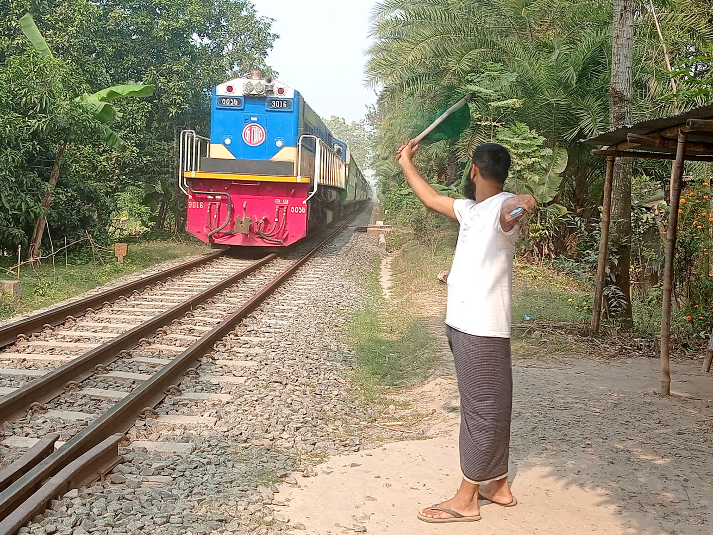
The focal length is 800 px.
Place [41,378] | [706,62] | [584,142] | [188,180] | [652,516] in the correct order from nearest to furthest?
[652,516] → [41,378] → [584,142] → [706,62] → [188,180]

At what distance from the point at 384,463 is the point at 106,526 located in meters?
1.85

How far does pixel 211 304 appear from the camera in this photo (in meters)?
10.6

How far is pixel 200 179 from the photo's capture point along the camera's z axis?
16267mm

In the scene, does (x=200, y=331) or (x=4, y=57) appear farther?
(x=4, y=57)

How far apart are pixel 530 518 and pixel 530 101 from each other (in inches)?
415

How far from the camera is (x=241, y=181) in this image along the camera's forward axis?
53.5 feet

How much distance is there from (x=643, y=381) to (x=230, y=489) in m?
4.30

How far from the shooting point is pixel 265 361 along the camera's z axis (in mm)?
7525

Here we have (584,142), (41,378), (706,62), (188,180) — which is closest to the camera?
(41,378)

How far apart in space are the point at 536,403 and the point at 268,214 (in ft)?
35.1

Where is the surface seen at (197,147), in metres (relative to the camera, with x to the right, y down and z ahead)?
(-3.28, -2.48, 16.42)

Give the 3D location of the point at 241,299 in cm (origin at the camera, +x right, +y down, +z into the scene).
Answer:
(-161, 45, 1113)

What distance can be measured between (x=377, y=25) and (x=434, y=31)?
222 cm

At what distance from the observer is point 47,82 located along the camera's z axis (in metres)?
13.4

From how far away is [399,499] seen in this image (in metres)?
4.38

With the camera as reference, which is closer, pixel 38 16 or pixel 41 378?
pixel 41 378

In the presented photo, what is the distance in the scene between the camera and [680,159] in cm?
644

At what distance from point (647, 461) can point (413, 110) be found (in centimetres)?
1277

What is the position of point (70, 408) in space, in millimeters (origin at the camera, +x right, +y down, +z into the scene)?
(-2077, 1026, 5721)

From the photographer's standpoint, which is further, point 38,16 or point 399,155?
point 38,16

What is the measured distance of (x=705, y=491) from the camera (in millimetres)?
4561

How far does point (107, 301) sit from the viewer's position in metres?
10.2
